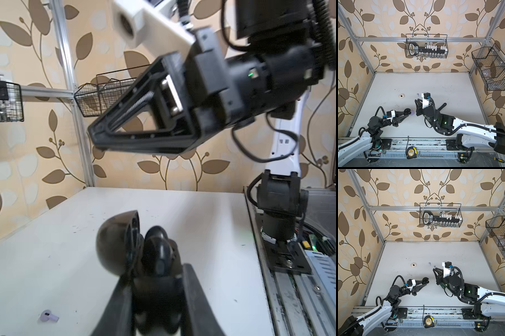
- how far away is the black charging case at 146,262 from the camera in this shot
Give it in cm.
= 8.0
- how far away is the spot at pixel 36,122 from the camera in this shot
Give it in cm.
= 68.6
- how far away is the spot at pixel 211,215 from the camera in this shot
Give it in cm.
= 57.2
